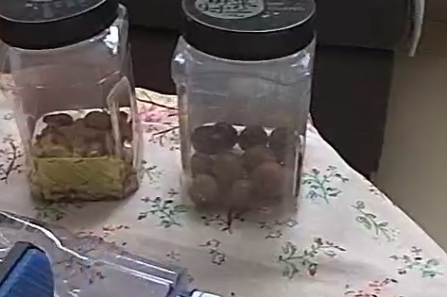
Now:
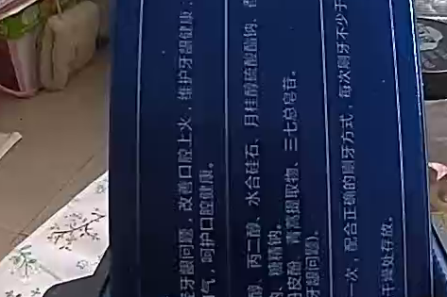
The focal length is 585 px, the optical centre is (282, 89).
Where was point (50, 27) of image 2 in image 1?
out of view
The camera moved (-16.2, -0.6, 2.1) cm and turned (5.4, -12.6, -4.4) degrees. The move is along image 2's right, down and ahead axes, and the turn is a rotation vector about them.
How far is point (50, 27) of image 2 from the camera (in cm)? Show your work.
Match in image 1: out of view, so can't triangulate
Depth by eye: about 118.5 cm
